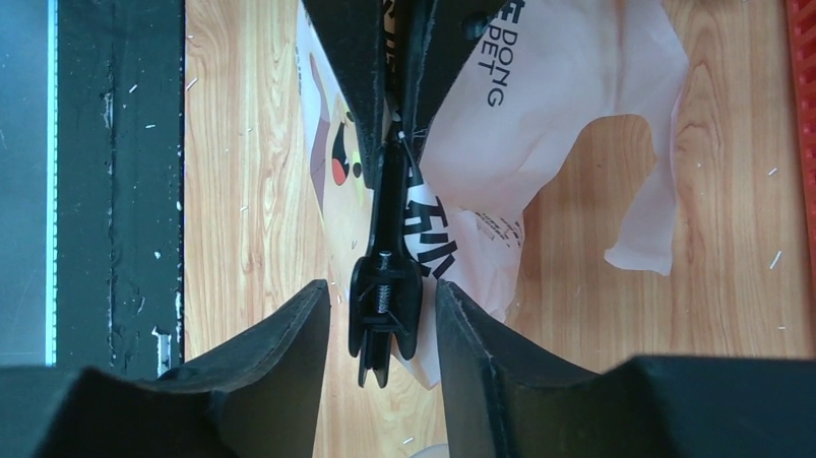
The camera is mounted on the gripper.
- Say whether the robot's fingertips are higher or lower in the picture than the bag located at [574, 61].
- lower
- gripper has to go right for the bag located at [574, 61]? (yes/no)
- yes
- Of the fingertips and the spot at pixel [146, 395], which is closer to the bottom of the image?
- the spot at pixel [146, 395]
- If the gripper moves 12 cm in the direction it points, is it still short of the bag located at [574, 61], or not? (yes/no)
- no
